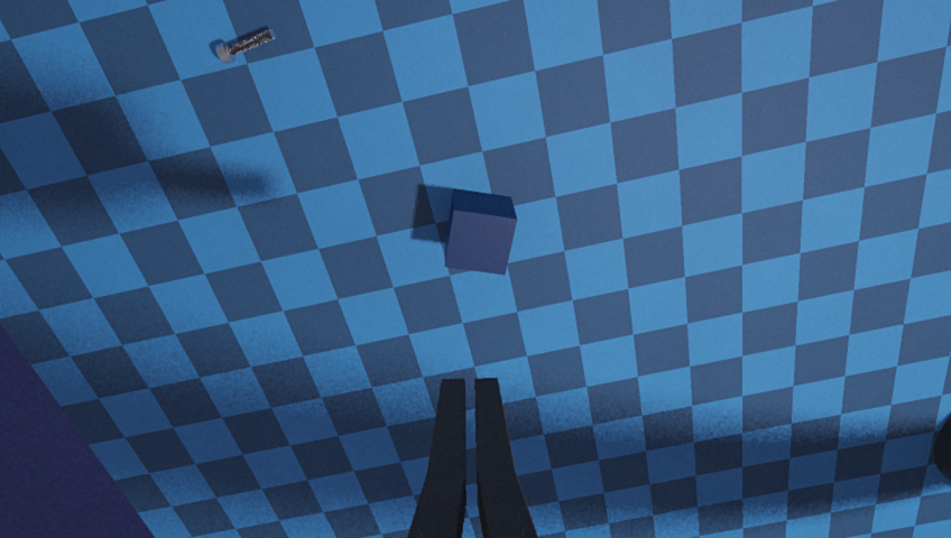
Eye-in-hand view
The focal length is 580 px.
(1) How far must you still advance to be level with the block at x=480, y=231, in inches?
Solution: 4.0 in
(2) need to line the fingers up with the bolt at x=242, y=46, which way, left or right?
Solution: left
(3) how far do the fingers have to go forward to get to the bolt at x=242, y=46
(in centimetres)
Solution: 12.1 cm
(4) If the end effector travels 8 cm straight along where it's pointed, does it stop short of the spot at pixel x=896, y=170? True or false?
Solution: true
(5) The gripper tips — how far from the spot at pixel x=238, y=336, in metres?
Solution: 0.181 m
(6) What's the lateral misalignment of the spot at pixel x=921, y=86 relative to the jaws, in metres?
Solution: 0.190 m right
